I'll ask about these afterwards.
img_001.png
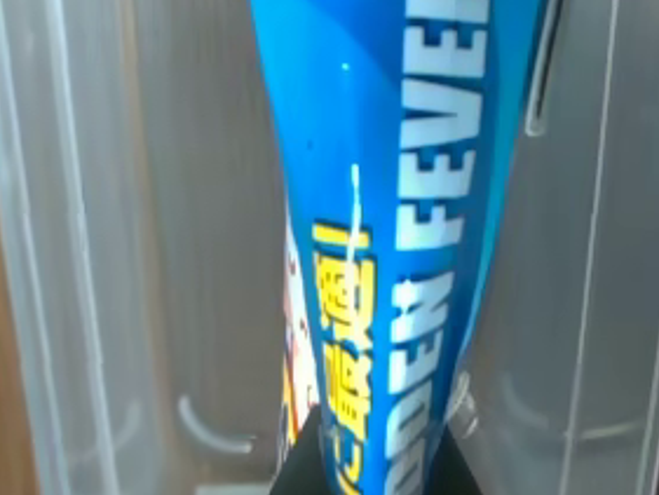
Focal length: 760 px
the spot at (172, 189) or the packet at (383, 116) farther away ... The spot at (172, 189).
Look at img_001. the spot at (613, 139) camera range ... 10 inches.
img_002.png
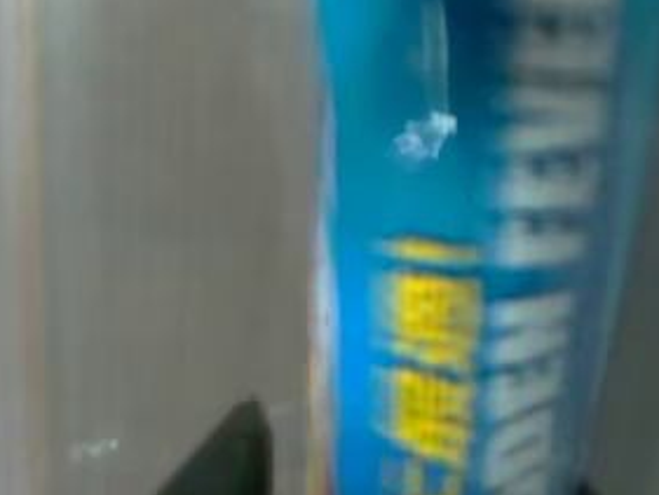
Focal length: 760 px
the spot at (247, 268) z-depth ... 6 inches.
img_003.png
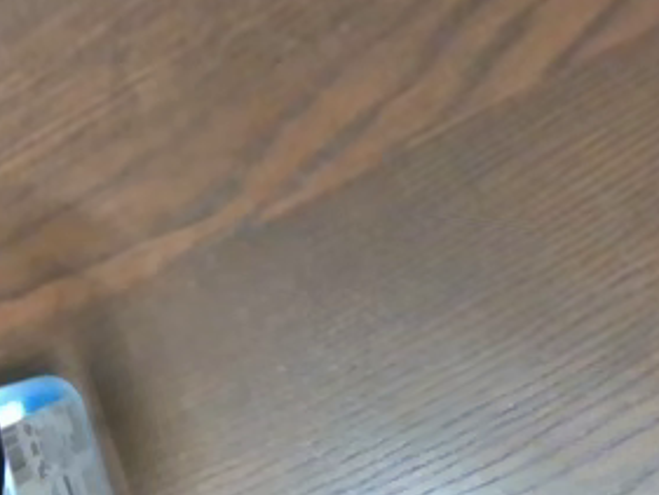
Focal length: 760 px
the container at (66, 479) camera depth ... 13 inches.
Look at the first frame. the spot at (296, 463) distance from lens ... 3 inches.
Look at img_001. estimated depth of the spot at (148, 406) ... 11 inches.
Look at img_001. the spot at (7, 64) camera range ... 9 inches.
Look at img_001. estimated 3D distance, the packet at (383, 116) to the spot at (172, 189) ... 7 inches.
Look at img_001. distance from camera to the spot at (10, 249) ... 10 inches.
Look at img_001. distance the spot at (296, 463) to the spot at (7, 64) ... 7 inches.
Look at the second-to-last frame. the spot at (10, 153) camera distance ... 6 inches.
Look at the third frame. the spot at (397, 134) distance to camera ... 13 inches.
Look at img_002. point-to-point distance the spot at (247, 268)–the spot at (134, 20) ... 2 inches.
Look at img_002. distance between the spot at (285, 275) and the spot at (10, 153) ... 2 inches.
